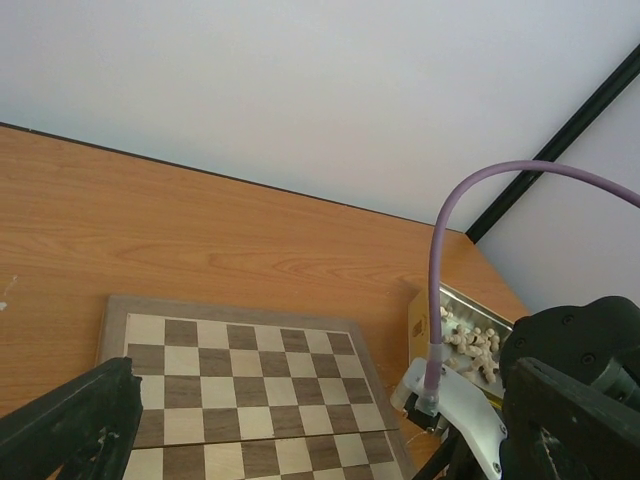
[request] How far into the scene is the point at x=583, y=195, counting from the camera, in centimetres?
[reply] 84.0 centimetres
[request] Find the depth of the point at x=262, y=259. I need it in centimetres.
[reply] 54.6 centimetres
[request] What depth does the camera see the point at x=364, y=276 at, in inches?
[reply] 25.0 inches
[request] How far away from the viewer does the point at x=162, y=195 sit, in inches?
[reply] 21.5 inches
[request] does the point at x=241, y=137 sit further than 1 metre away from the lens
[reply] no
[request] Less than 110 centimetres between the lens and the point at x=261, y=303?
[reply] yes
